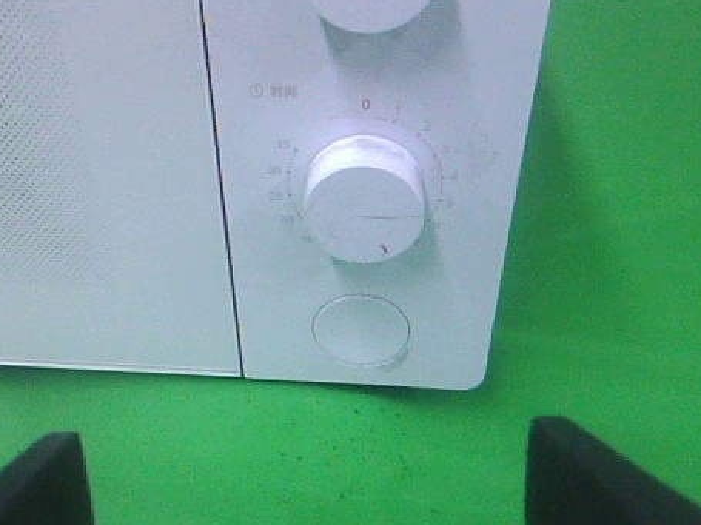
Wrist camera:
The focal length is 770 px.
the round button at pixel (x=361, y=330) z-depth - 28.1 cm.
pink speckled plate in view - No.
